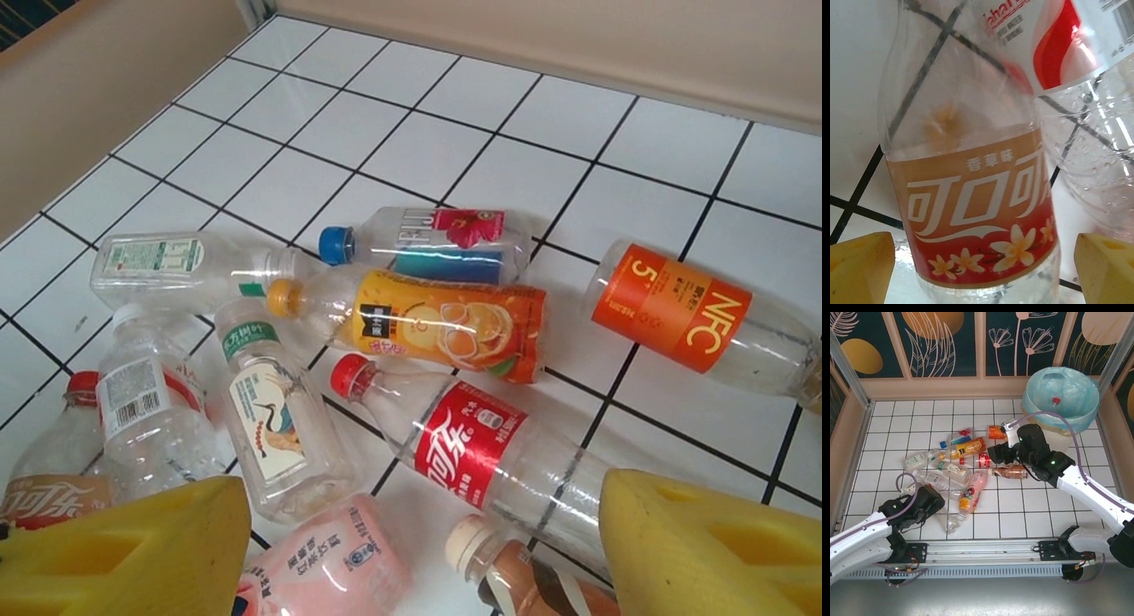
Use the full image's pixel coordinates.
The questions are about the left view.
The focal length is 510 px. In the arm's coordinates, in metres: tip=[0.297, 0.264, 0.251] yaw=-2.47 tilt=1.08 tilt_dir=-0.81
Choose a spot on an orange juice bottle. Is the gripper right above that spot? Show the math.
Orange juice bottle: pixel (442, 320)
Going straight down, the gripper lands at: (489, 605)
Gap right in the picture ≈ -0.014 m
Gap up in the picture ≈ 0.156 m
Picture right, in the arm's axes = (cos(yaw), sin(yaw)) = (cos(-2.47), sin(-2.47)) = (-0.783, -0.622)
Picture up, in the arm's axes = (-sin(yaw), cos(yaw)) = (0.622, -0.783)
Move = gap right × picture right + gap up × picture up = -0.014 × (-0.783, -0.622) + 0.156 × (0.622, -0.783) = (0.108, -0.113) m
New position = tip + move = (0.297, 0.264) + (0.108, -0.113) = (0.405, 0.151) m
Length of the move = √(0.108² + (-0.113)²) = 0.156 m
Lined up (within 0.02 m)? 0.156 ≥ 0.02, so no
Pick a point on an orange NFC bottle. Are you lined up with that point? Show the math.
Orange NFC bottle: pixel (695, 314)
Going straight down, the gripper lands at: (489, 605)
Gap right in the picture ≈ 0.136 m
Gap up in the picture ≈ 0.144 m
Picture right, in the arm's axes = (cos(yaw), sin(yaw)) = (cos(-2.47), sin(-2.47)) = (-0.783, -0.622)
Picture up, in the arm's axes = (-sin(yaw), cos(yaw)) = (0.622, -0.783)
Move = gap right × picture right + gap up × picture up = 0.136 × (-0.783, -0.622) + 0.144 × (0.622, -0.783) = (-0.017, -0.197) m
New position = tip + move = (0.297, 0.264) + (-0.017, -0.197) = (0.280, 0.067) m
Length of the move = √((-0.017)² + (-0.197)²) = 0.198 m
Lined up (within 0.02 m)? 0.198 ≥ 0.02, so no
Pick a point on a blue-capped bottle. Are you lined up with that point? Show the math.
Blue-capped bottle: pixel (423, 236)
Going straight down, the gripper lands at: (489, 605)
Gap right in the picture ≈ -0.023 m
Gap up in the picture ≈ 0.233 m
Picture right, in the arm's axes = (cos(yaw), sin(yaw)) = (cos(-2.47), sin(-2.47)) = (-0.783, -0.622)
Picture up, in the arm's axes = (-sin(yaw), cos(yaw)) = (0.622, -0.783)
Move = gap right × picture right + gap up × picture up = -0.023 × (-0.783, -0.622) + 0.233 × (0.622, -0.783) = (0.163, -0.168) m
New position = tip + move = (0.297, 0.264) + (0.163, -0.168) = (0.460, 0.096) m
Length of the move = √(0.163² + (-0.168)²) = 0.234 m
Lined up (within 0.02 m)? 0.234 ≥ 0.02, so no
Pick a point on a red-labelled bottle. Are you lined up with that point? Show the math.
Red-labelled bottle: pixel (474, 455)
Going straight down, the gripper lands at: (489, 605)
Gap right in the picture ≈ 0.000 m
Gap up in the picture ≈ 0.069 m
Picture right, in the arm's axes = (cos(yaw), sin(yaw)) = (cos(-2.47), sin(-2.47)) = (-0.783, -0.622)
Picture up, in the arm's axes = (-sin(yaw), cos(yaw)) = (0.622, -0.783)
Move = gap right × picture right + gap up × picture up = 0.000 × (-0.783, -0.622) + 0.069 × (0.622, -0.783) = (0.043, -0.054) m
New position = tip + move = (0.297, 0.264) + (0.043, -0.054) = (0.340, 0.210) m
Length of the move = √(0.043² + (-0.054)²) = 0.069 m
Lined up (within 0.02 m)? 0.069 ≥ 0.02, so no
